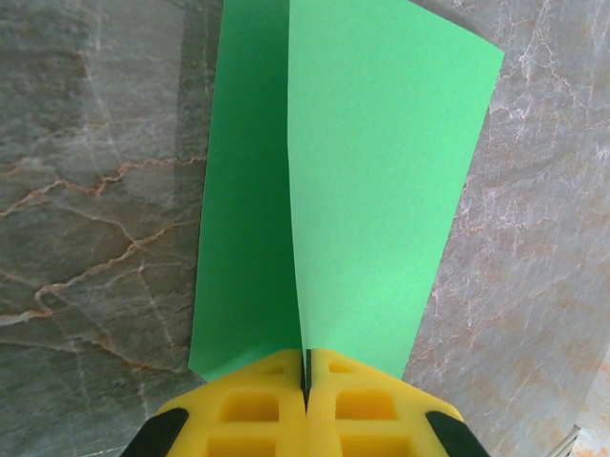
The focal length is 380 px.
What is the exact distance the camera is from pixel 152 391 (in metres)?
0.09

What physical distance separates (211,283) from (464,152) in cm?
10.2

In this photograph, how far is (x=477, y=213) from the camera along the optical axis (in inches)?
6.43

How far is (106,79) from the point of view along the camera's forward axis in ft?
0.21

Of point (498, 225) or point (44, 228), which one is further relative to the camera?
point (498, 225)

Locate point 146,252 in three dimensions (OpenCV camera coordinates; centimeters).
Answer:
(-3.4, 0.5, 7.9)

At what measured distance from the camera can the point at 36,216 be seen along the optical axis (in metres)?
0.07

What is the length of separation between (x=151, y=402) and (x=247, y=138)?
68mm

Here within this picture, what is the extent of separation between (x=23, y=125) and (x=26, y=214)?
1.5cm

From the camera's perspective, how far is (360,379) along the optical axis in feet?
0.24

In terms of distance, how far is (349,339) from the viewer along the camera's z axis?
0.397ft

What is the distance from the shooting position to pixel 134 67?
67mm

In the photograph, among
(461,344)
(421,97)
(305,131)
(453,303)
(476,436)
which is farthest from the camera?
(476,436)

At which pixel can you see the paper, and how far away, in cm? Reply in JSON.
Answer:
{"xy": [372, 162], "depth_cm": 10.5}

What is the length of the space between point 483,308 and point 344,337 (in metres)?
0.12

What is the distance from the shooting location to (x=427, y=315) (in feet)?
0.54

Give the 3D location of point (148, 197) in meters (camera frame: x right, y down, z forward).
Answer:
(-0.032, -0.006, 0.076)

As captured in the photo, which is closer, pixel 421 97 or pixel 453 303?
pixel 421 97
